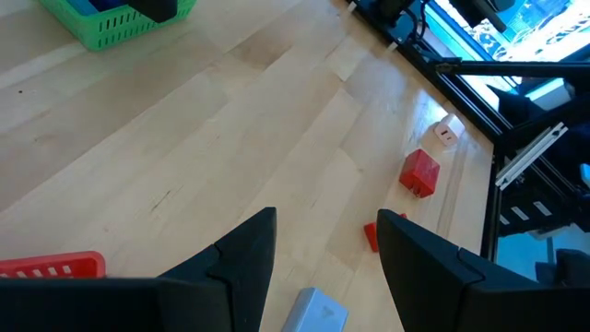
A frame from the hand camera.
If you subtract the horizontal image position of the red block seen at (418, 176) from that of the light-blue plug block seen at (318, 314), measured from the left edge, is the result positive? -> no
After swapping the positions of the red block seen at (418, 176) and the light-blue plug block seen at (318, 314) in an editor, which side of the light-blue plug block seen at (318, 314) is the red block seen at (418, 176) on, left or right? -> left
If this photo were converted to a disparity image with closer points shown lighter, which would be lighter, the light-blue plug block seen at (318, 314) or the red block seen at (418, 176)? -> the light-blue plug block
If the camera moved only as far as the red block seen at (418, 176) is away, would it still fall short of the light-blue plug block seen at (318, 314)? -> no
